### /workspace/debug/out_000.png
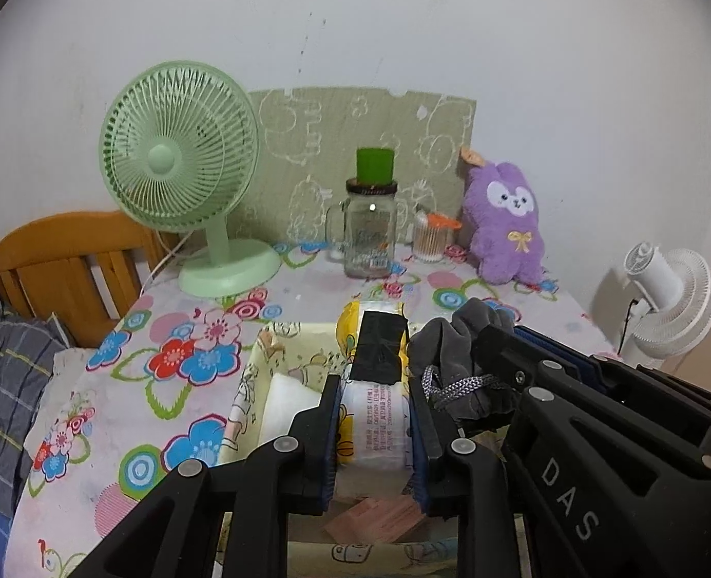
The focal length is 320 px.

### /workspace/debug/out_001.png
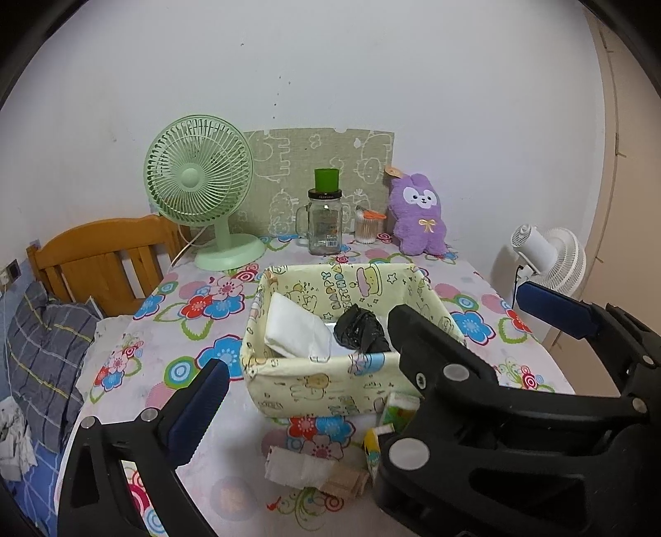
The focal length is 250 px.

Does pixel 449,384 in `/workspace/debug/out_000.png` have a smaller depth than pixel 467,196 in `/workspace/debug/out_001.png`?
Yes.
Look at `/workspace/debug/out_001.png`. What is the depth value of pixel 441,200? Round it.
26 inches.
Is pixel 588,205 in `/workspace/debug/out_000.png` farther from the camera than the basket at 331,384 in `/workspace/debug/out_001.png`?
Yes.
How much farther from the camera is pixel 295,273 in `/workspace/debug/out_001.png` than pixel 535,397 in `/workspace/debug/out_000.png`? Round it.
10 inches.
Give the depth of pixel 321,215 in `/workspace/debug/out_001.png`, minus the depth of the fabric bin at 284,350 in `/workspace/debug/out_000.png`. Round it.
12 inches.
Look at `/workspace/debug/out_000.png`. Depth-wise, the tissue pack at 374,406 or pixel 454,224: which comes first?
The tissue pack at 374,406.
